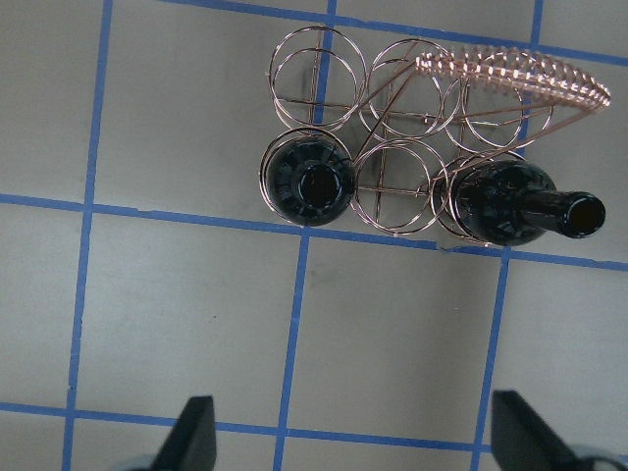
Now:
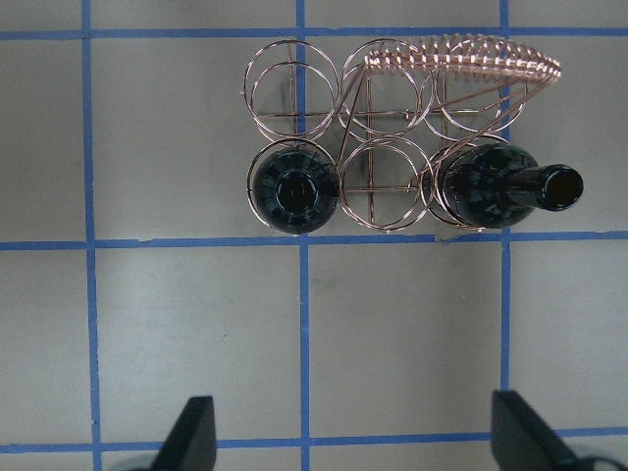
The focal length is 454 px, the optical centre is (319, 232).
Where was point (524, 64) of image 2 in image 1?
[577, 88]
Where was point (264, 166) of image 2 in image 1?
[282, 153]
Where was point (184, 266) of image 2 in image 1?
[182, 242]
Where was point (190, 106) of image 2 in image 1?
[208, 80]
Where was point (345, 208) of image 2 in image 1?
[355, 205]
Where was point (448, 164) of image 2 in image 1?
[465, 175]
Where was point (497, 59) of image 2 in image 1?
[553, 80]
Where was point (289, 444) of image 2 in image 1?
[265, 433]
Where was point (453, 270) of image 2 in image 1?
[450, 280]
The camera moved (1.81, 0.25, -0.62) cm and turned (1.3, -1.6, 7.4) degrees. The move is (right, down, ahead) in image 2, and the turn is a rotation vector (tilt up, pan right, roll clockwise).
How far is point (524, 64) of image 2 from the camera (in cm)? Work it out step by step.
Match in image 1: (577, 88)
Lens distortion: small
With the camera's turn undone = (577, 88) rotated by (-1.3, 1.6, -7.4) degrees = (572, 64)
Parallax in x = 572 - 524 = 48 px
Pixels from centre = 572 - 319 = 253 px
Depth = (focal length * move right - pixels from centre * move ahead) / parallax = (454 * 1.81 - 253 * (-0.62)) / 48 = (821.74 - (-156.86)) / 48 = 978.6 / 48 = 20.4 cm
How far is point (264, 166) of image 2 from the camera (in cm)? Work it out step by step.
Match in image 1: (282, 153)
Lens distortion: small
With the camera's turn undone = (282, 153) rotated by (-1.3, 1.6, -7.4) degrees = (286, 168)
Parallax in x = 286 - 264 = 22 px
Pixels from centre = 286 - 319 = -33 px
Depth = (focal length * move right - pixels from centre * move ahead) / parallax = (454 * 1.81 - (-33) * (-0.62)) / 22 = (821.74 - 20.46) / 22 = 801.28 / 22 = 36.4 cm
